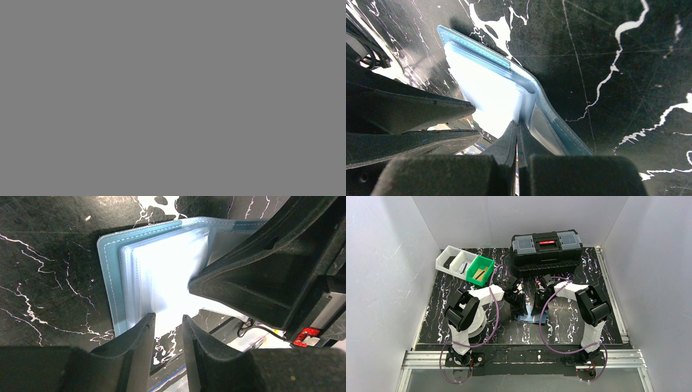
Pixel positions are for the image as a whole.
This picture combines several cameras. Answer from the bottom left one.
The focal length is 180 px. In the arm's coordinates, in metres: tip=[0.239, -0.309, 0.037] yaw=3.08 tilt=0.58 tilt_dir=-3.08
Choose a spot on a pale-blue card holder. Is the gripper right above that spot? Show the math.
Pale-blue card holder: pixel (108, 277)
Going straight down, the gripper lands at: (161, 309)
Error right in the picture: about -0.033 m
Error up in the picture: about 0.046 m
Picture right, in the arm's axes = (cos(yaw), sin(yaw)) = (cos(3.08), sin(3.08)) = (-0.998, 0.062)
Picture up, in the arm's axes = (-sin(yaw), cos(yaw)) = (-0.062, -0.998)
Move = error right * picture right + error up * picture up = -0.033 * (-0.998, 0.062) + 0.046 * (-0.062, -0.998) = (0.030, -0.048) m
Target = tip + move = (0.239, -0.309) + (0.030, -0.048) = (0.269, -0.357) m
Distance to move = sqrt(0.030^2 + (-0.048)^2) = 0.057 m
Lined up (within 0.02 m)? 0.057 >= 0.02, so no
